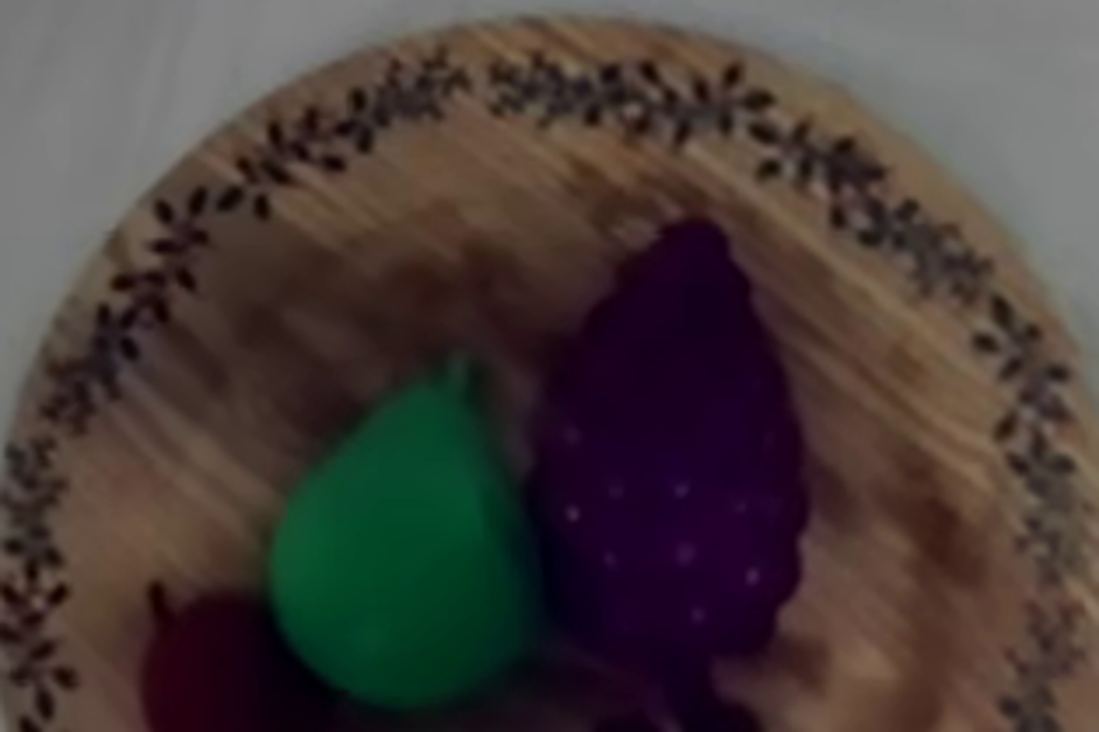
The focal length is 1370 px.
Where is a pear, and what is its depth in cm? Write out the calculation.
Position in the image: (404, 562)
Edge pixels: (351, 434), (452, 703)
Size in pixels = √((452 − 351)² + (703 − 434)²) = 287 px
True size ≈ 6.6 cm
Depth = focal length × true size ÷ size in pixels = 1370 × 6.6 ÷ 287 = 31.5 cm
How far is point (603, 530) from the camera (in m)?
0.30
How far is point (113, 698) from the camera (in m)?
0.33
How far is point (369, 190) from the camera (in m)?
0.35
